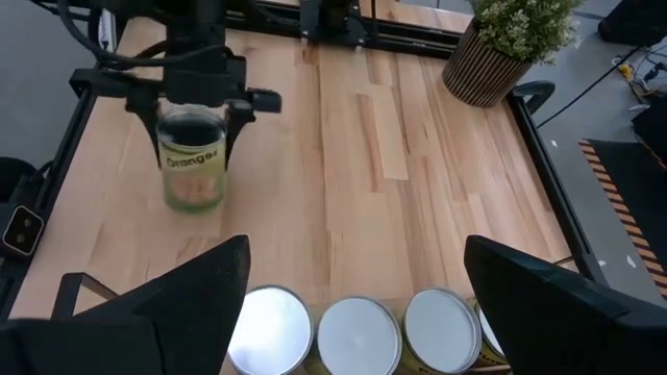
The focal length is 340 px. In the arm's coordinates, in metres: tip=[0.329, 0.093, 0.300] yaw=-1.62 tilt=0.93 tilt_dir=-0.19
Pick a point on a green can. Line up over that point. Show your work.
Green can: at (193, 160)
Going straight down, the gripper lands at: (302, 333)
Gap right in the image ~ -0.118 m
Gap up in the image ~ 0.167 m
Image right, in the arm's axes = (cos(yaw), sin(yaw)) = (cos(-1.62), sin(-1.62)) = (-0.049, -0.999)
Image up, in the arm's axes = (-sin(yaw), cos(yaw)) = (0.999, -0.049)
Move = gap right * image right + gap up * image up = -0.118 * (-0.049, -0.999) + 0.167 * (0.999, -0.049) = (0.173, 0.110) m
New position = tip + move = (0.329, 0.093) + (0.173, 0.110) = (0.502, 0.203) m
Distance to move = sqrt(0.173**2 + 0.110**2) = 0.205 m
Lined up already (within 0.02 m)? 0.205 >= 0.02, so no
